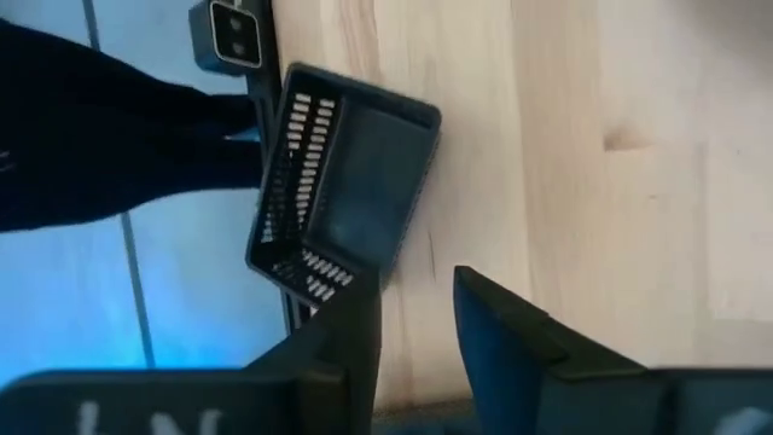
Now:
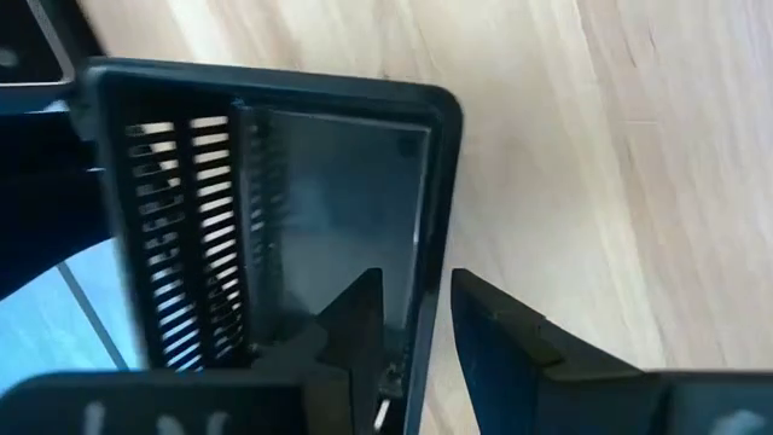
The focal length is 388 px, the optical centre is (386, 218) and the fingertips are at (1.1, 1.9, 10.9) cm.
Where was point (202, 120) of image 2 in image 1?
[324, 100]
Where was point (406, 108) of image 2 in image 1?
[421, 117]
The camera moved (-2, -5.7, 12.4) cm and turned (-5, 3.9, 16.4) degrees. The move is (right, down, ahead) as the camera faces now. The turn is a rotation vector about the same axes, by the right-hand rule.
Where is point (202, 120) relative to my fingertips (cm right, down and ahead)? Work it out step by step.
In image 1: (324, 100)
Lens distortion: small
Corrected for the turn = (324, 100) rotated by (5, -3.9, -16.4) degrees = (257, 88)
Disparity in x = 257 - 202 = 55 px
Pixels from centre = 257 - 386 = -129 px
Depth = (focal length * move right - pixels from centre * move ahead) / disparity = (388 * (-2) - (-129) * 12.4) / 55 = (-776 - (-1599.6)) / 55 = 823.6 / 55 = 15.0 cm
Right of the camera = (x - centre x) * depth / focal length = (202 - 386) * 15.0 / 388 = -7.1 cm
Down from the camera = (y - centre y) * depth / focal length = (120 - 218) * 15.0 / 388 = -3.8 cm
From the fingertips = (right, down, depth) - fingertips = (-7.1, -3.8, 15.0) - (1.1, 1.9, 10.9) = (-8.2, -5.7, 4.1) cm
Between the fingers? no
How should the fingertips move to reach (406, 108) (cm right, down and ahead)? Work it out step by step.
In image 1: (421, 117)
Lens distortion: small
Corrected for the turn = (421, 117) rotated by (5, -3.9, -16.4) degrees = (360, 78)
Disparity in x = 360 - 406 = -46 px
Pixels from centre = 360 - 386 = -26 px
Depth = (focal length * move right - pixels from centre * move ahead) / disparity = (388 * (-2) - (-26) * 12.4) / (-46) = (-776 - (-322.4)) / (-46) = -453.6 / (-46) = 9.9 cm
Right of the camera = (x - centre x) * depth / focal length = (406 - 386) * 9.9 / 388 = 0.5 cm
Down from the camera = (y - centre y) * depth / focal length = (108 - 218) * 9.9 / 388 = -2.8 cm
From the fingertips = (right, down, depth) - fingertips = (0.5, -2.8, 9.9) - (1.1, 1.9, 10.9) = (-0.6, -4.7, -1.0) cm
Between the fingers? no
